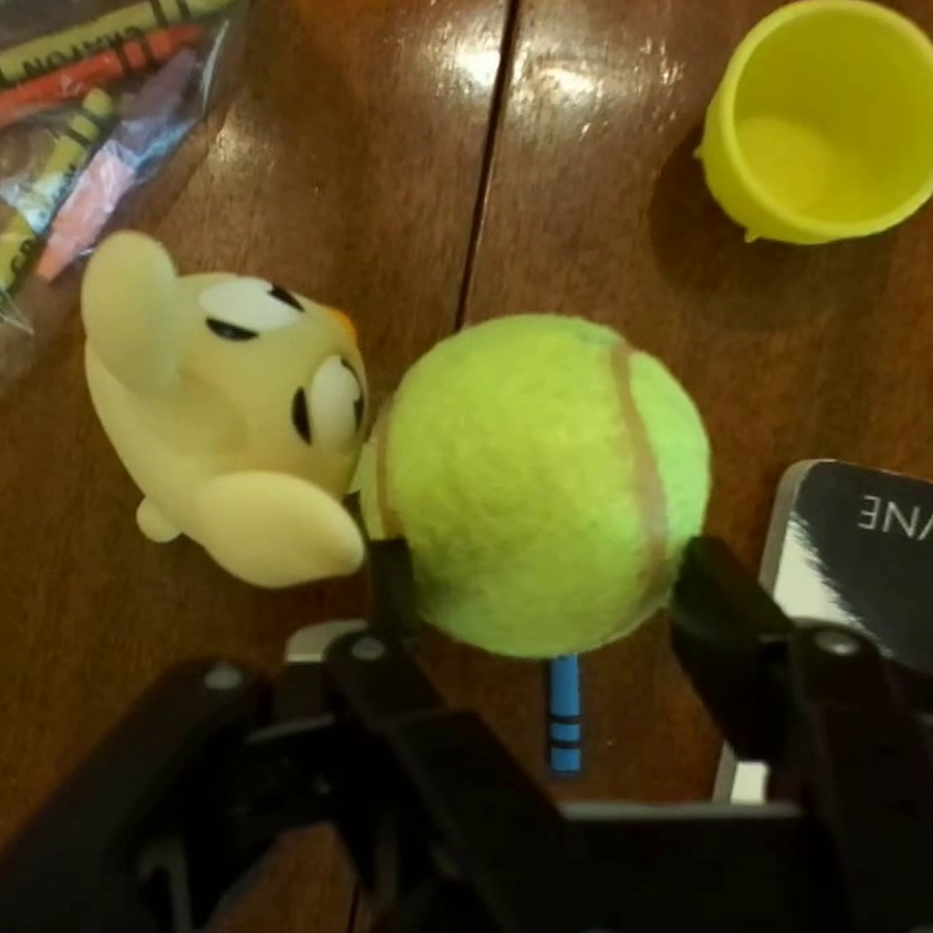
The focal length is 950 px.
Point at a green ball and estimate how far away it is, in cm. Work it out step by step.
Position in the image: (534, 464)
Opposite edges: (461, 641), (608, 329)
Size in the image = √((608 − 461)² + (641 − 329)²) = 345 px
Actual size ≈ 5.8 cm
Distance from the camera = focal length × actual size ÷ size in the image = 950 × 5.8 ÷ 345 = 16.0 cm
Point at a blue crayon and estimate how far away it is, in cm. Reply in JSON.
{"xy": [563, 766], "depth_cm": 25.6}
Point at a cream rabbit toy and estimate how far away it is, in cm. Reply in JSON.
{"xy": [223, 364], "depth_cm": 16.2}
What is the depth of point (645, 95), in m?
0.264
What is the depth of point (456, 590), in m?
0.156
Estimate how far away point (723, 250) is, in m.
0.264
